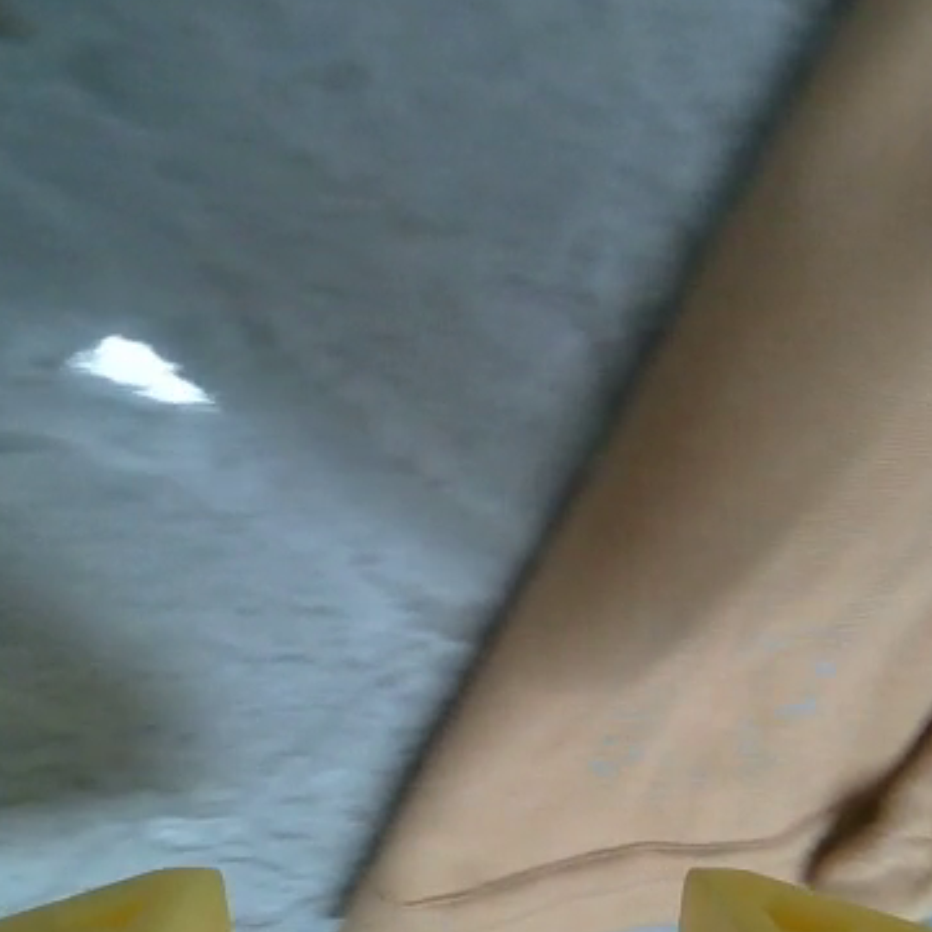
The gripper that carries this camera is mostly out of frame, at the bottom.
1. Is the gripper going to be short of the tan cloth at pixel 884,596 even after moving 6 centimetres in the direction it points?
no
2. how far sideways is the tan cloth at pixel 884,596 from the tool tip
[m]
right 0.052 metres
